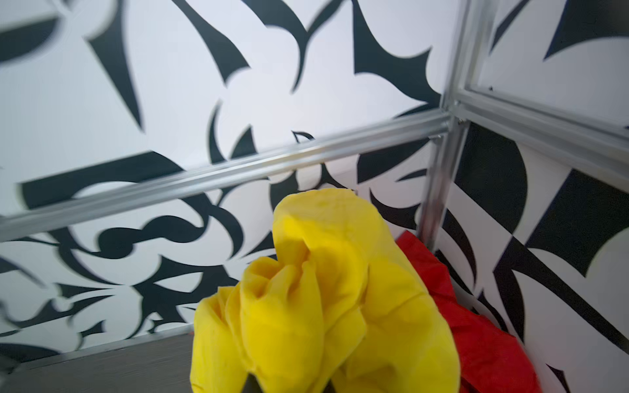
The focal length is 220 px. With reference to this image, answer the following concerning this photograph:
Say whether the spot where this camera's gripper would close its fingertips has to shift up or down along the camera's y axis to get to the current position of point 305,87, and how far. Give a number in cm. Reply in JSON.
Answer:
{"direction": "up", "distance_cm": 19.3}

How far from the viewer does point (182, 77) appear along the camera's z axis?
0.922 ft

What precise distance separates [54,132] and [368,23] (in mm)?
438

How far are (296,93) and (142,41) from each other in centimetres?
18.6

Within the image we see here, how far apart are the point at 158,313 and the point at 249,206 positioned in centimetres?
42.2

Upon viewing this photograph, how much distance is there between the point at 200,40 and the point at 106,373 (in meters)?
0.754

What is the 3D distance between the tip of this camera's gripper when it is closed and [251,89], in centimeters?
28.5

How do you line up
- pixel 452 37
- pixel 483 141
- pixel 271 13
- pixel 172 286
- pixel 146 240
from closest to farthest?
pixel 271 13
pixel 452 37
pixel 483 141
pixel 146 240
pixel 172 286

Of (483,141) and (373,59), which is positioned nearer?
(373,59)

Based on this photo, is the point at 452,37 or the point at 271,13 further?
the point at 452,37

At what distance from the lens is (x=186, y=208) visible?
40.7 cm

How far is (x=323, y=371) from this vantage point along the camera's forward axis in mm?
78

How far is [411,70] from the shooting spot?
1.001 ft

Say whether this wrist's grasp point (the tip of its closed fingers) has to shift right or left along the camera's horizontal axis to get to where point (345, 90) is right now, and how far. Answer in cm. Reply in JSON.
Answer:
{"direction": "right", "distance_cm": 6.3}

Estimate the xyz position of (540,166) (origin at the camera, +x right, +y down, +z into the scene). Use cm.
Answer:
(28.6, -3.6, 26.4)

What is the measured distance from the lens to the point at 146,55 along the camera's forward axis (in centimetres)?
26.3

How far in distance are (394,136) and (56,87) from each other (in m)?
0.450

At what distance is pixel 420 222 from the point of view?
1.597 feet

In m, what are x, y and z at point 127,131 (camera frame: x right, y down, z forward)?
(-0.246, -0.089, 0.312)

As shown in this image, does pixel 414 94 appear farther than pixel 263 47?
Yes

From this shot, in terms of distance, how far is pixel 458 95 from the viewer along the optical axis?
0.321 m

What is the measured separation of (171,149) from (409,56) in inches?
14.15

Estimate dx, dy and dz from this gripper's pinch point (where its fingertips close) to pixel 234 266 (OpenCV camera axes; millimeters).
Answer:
(-155, 99, 421)

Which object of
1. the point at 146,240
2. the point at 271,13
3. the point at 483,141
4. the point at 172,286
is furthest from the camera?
the point at 172,286

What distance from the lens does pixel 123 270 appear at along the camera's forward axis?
0.484 m

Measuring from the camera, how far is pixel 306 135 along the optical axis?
34.2 centimetres

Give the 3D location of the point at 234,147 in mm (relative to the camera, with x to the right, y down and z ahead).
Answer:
(-104, -74, 342)
